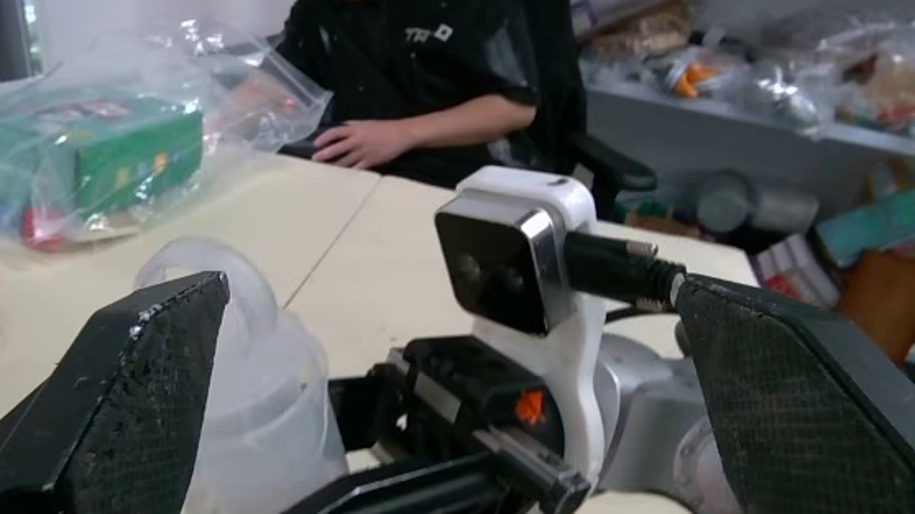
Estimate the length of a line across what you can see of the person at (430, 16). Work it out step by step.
Physical size ≈ 42.4 cm
Opposite edges: (285, 24), (524, 11)
Size in pixels = √((524 - 285)² + (24 - 11)²) = 239 px
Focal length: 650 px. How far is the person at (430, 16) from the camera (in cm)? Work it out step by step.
Depth = focal length × physical size / size in pixels = 650 × 42.4 / 239 = 115.3 cm
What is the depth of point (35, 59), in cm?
78.9
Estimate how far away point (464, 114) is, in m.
1.089
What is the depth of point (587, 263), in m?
0.185
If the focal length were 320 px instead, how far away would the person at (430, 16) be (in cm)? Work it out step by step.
Depth = focal length × physical size / size in pixels = 320 × 42.4 / 239 = 56.8 cm
